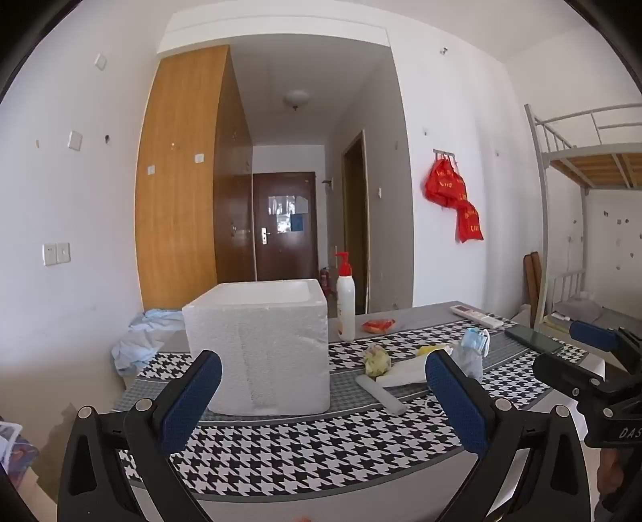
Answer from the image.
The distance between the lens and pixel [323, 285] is 3.962 m.
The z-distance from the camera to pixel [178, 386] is 0.077 m.
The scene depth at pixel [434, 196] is 1.444 m.
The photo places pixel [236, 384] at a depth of 0.285 m.
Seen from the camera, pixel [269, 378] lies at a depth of 0.288 m.
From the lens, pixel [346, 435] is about 0.264 m away.
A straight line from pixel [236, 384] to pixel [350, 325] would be 0.311 m long.
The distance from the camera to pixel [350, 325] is 0.540 m.
